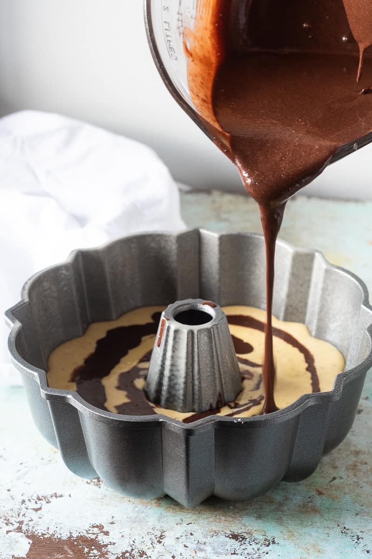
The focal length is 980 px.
In camera coordinates, the center tube of bundt pan at (193, 359) has a depth of 64.3 centimetres.
The depth of the pale yellow batter at (252, 388) is 67.1 centimetres.
The Euclidean distance from the center tube of bundt pan at (193, 359) to the pale yellow batter at (252, 388) measures 5.4 centimetres.
In the real scene, the spot at (199, 351) and the spot at (120, 308) are separated by 12.9 centimetres, point to point.
The range from the camera to the spot at (199, 351) is 64.1 centimetres.
Ranking the spot at (221, 460) and the spot at (120, 308) by depth, the farther comes out as the spot at (120, 308).
The actual distance between the spot at (141, 448) and the spot at (221, 460) is close to 4.7 centimetres.
The camera's distance to the spot at (141, 448) comes out to 56.2 centimetres.
